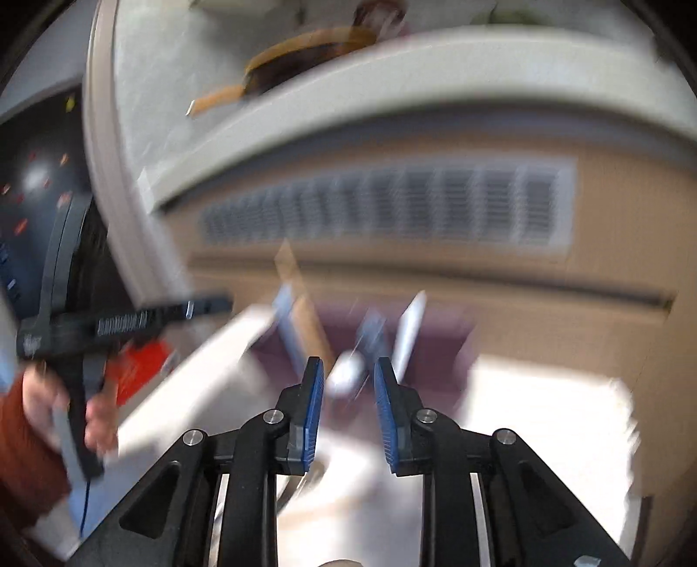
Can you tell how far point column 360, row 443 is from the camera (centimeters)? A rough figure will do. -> about 23 cm
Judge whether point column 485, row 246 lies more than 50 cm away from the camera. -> no
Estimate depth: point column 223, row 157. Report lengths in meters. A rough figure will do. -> about 0.31 m
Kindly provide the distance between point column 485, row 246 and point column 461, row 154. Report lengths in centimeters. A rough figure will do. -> about 9 cm
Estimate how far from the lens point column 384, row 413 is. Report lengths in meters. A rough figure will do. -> about 0.09 m
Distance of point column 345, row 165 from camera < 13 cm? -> no
